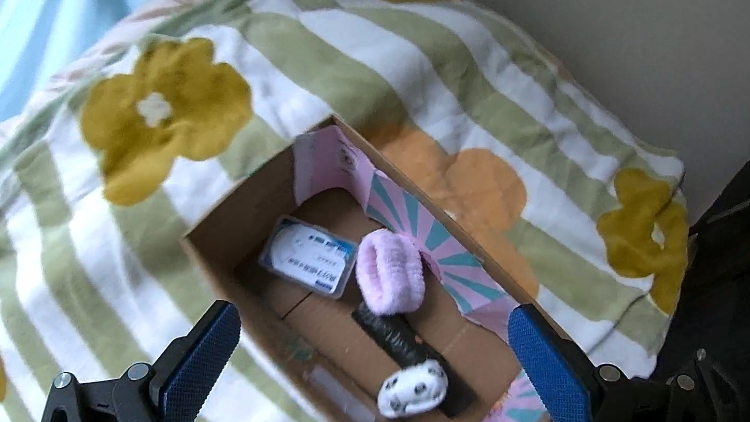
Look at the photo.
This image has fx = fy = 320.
The white-blue packet at (308, 262) measures five centimetres across.
The pink fluffy roll at (391, 277) lies at a distance from the open cardboard box at (220, 234) of about fifteen centimetres.
In camera coordinates, the open cardboard box at (220, 234) has a depth of twenty-four centimetres.
From the black roll at (407, 342) to the white-blue packet at (308, 262) it is eleven centimetres.
